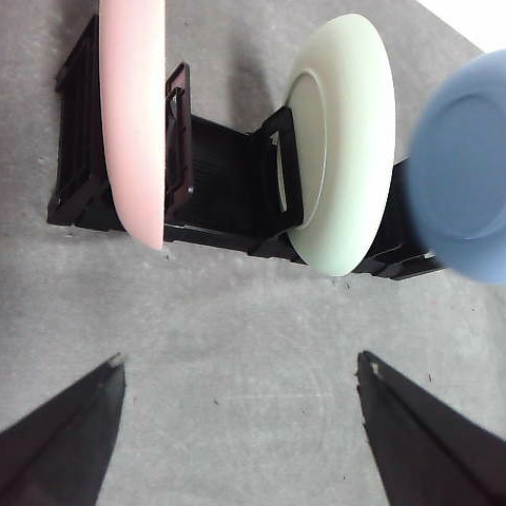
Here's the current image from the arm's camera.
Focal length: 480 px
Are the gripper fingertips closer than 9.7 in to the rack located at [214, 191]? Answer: no
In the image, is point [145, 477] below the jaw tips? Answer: yes
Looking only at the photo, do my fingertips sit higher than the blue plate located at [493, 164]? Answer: no
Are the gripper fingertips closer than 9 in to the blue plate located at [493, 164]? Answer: no
